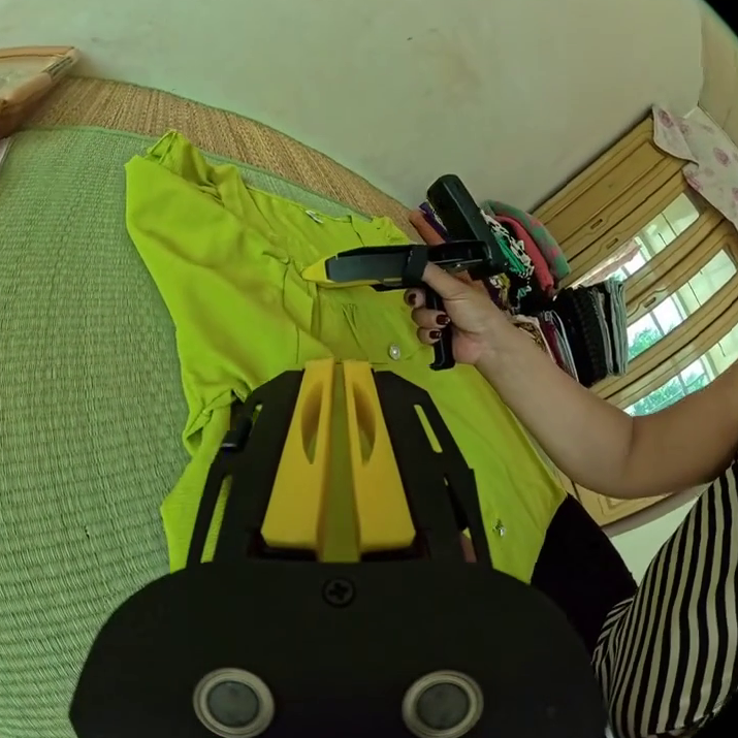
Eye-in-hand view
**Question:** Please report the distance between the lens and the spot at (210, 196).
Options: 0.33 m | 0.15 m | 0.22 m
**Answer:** 0.33 m

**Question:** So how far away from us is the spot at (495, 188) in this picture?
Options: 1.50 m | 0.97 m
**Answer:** 1.50 m

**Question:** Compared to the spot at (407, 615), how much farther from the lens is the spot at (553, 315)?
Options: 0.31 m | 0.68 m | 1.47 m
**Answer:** 1.47 m

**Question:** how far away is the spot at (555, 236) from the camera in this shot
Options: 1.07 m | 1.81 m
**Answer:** 1.81 m

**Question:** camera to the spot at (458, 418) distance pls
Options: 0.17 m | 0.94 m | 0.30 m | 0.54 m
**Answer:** 0.54 m

